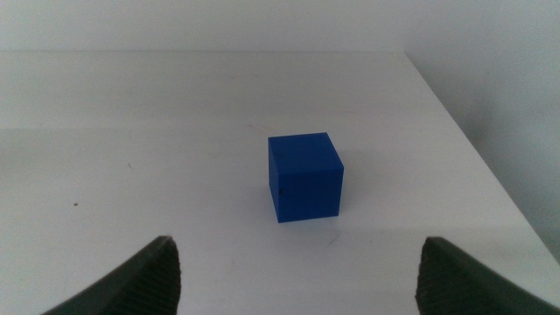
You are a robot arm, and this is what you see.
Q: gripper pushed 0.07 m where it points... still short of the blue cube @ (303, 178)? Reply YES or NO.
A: YES
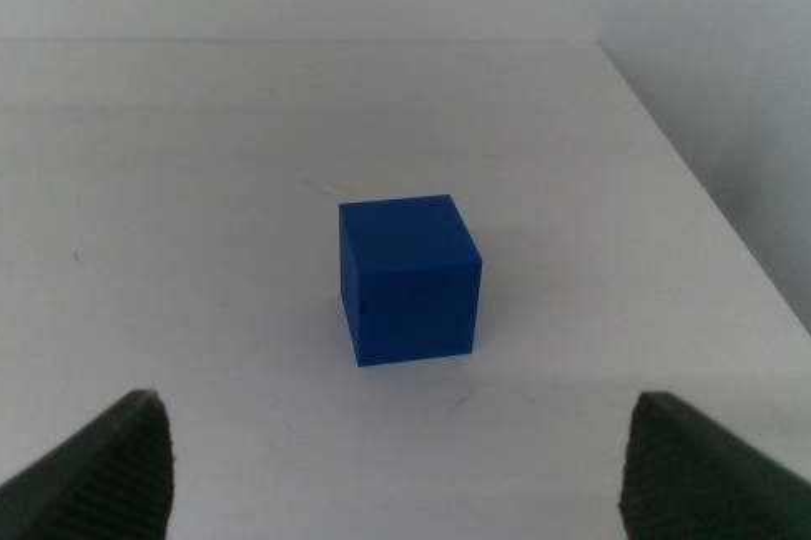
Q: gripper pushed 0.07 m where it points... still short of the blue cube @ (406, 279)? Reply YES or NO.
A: YES
